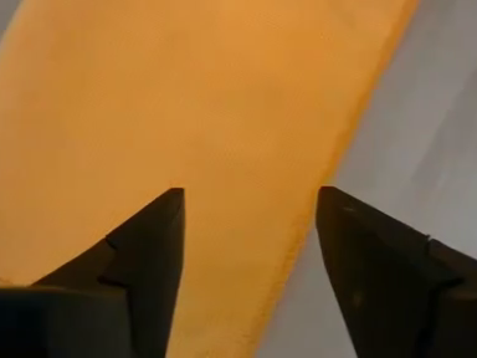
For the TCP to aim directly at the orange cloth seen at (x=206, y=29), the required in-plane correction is 1 centimetre left and 4 centimetres up.
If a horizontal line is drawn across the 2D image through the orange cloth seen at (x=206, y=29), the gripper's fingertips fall below it.
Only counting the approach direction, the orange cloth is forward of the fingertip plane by 9 centimetres.
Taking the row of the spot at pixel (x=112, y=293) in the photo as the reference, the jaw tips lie above it.
